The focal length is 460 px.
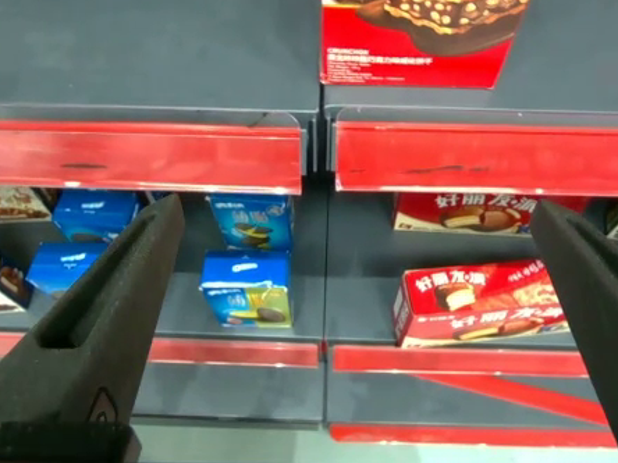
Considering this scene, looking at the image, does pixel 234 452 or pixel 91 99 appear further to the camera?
pixel 234 452

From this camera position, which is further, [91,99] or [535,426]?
[535,426]

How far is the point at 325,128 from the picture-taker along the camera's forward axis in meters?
0.233

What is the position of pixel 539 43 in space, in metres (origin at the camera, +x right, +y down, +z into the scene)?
(0.129, -0.105, 0.245)

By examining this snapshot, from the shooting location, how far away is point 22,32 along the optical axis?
26.6 centimetres

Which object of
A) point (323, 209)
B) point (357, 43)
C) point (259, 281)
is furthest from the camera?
point (323, 209)

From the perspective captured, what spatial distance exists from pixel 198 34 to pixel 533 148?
0.194 meters

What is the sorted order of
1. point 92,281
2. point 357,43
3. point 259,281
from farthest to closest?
point 259,281, point 357,43, point 92,281

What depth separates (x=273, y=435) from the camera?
879mm

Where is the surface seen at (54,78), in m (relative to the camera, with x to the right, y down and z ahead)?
(-0.136, -0.082, 0.245)

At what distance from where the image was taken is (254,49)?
0.251 meters

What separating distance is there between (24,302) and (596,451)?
1.000 metres

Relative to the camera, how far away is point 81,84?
0.242m

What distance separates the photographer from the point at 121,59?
25.1cm

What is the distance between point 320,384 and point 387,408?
132mm

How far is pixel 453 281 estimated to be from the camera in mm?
476

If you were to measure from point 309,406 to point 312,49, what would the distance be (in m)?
0.727

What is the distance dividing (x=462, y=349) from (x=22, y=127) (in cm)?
49.4

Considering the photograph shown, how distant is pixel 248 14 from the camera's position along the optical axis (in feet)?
0.876

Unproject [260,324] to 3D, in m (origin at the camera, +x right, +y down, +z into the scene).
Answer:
(-0.058, 0.113, 0.554)

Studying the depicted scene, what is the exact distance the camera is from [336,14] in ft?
0.646

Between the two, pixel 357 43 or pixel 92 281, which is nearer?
pixel 92 281

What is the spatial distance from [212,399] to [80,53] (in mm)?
722
